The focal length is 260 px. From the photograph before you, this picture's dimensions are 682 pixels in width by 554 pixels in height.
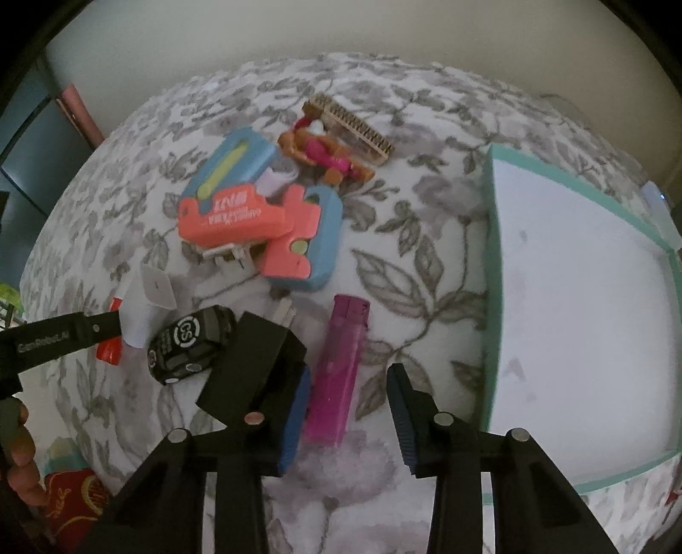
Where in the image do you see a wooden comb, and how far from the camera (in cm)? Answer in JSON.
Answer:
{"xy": [356, 128], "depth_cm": 17.1}

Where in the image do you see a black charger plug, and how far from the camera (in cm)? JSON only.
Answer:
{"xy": [252, 367], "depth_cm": 10.3}

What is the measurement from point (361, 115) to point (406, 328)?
217 mm

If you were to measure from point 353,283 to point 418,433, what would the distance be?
0.099 metres

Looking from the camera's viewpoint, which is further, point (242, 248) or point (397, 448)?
point (242, 248)

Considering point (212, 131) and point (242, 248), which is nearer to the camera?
point (242, 248)

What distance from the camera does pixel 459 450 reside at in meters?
0.060

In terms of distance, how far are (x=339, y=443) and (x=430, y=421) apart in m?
0.061

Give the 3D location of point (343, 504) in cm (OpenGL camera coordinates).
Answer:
(-0.1, -10.9, -10.8)

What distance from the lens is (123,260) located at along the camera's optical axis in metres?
0.184

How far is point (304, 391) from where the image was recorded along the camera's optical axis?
10.1cm

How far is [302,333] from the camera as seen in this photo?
5.74 inches

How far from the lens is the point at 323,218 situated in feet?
0.497

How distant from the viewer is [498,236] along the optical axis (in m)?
0.125

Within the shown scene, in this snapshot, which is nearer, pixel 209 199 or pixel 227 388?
pixel 227 388

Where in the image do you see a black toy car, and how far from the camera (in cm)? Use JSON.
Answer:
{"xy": [192, 343], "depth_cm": 12.1}

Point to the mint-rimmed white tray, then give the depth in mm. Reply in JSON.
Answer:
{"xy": [497, 264], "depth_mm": 126}

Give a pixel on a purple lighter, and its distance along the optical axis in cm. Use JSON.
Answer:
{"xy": [339, 371], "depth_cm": 12.8}

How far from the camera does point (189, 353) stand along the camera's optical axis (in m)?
0.123

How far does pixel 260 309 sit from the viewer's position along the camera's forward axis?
0.503 feet

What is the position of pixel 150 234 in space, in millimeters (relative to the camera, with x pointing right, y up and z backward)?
(-182, 62, -190)

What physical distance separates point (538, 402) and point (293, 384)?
0.137 metres
